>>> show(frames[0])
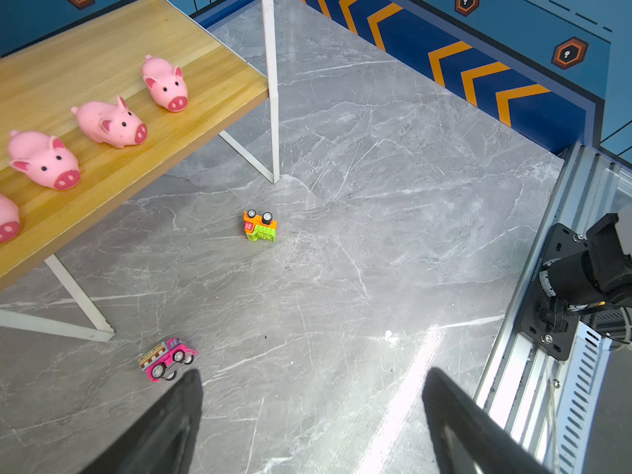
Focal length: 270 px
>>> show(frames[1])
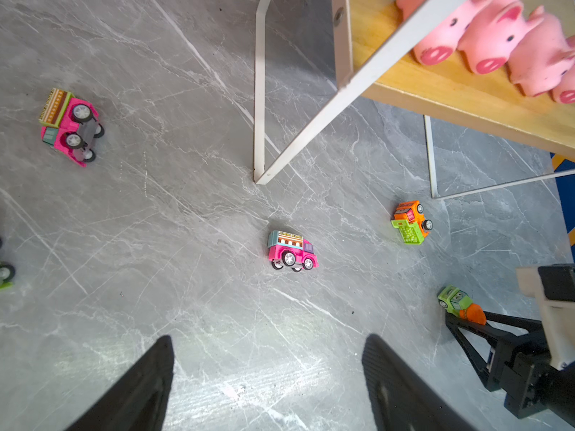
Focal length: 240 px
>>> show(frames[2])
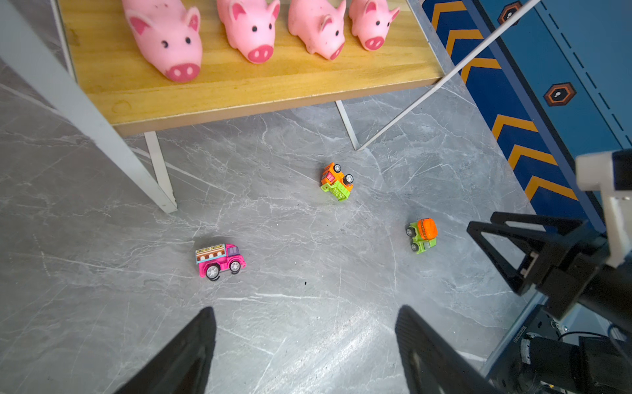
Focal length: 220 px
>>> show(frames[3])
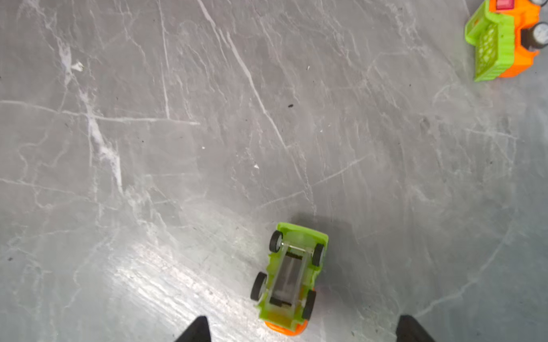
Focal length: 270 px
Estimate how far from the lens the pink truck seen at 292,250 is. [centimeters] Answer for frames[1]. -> About 24.1 cm.
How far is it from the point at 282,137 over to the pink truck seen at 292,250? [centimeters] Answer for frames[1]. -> I get 12.8 cm.
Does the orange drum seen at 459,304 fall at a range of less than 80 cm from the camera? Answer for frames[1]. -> yes
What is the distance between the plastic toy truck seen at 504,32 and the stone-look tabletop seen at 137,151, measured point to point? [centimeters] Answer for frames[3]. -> Approximately 23.1 cm.
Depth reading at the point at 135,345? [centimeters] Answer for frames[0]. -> Looks like 31.5 cm.
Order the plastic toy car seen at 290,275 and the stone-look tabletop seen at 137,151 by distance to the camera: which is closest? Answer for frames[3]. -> The closer one is the plastic toy car.
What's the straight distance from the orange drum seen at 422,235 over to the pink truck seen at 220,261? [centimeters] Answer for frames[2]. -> About 29.0 cm, straight-line.
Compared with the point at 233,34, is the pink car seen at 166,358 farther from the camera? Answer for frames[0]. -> no
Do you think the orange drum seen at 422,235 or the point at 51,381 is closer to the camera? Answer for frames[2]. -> Going with the point at 51,381.
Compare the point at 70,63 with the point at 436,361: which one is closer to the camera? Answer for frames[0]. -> The closer one is the point at 70,63.
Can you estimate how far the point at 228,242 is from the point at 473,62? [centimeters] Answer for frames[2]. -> Just about 72.1 cm.
